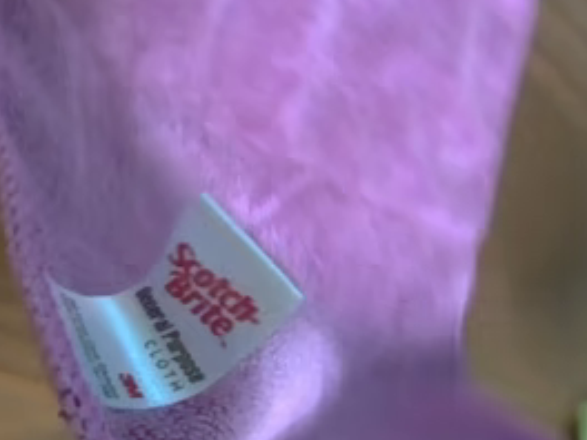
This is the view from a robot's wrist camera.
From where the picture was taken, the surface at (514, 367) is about 17 inches away.
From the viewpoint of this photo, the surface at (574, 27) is 17 inches away.
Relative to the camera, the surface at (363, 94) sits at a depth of 12 inches.
